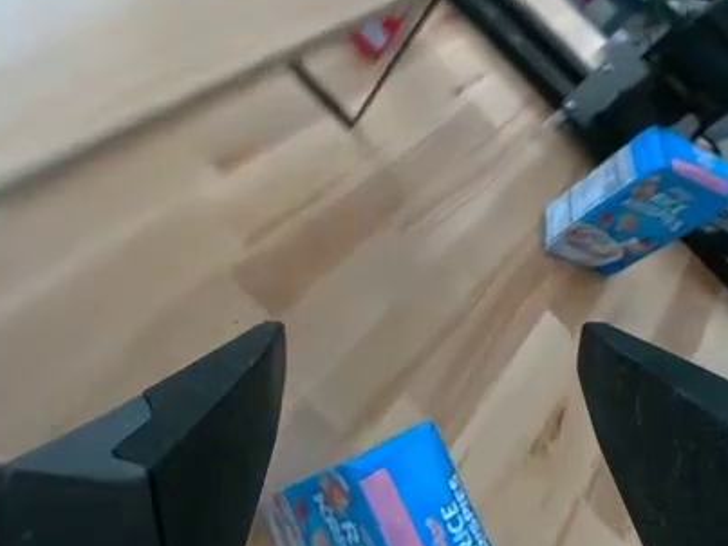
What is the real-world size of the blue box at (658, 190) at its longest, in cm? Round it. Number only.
14
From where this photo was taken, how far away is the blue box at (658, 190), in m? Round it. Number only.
0.42
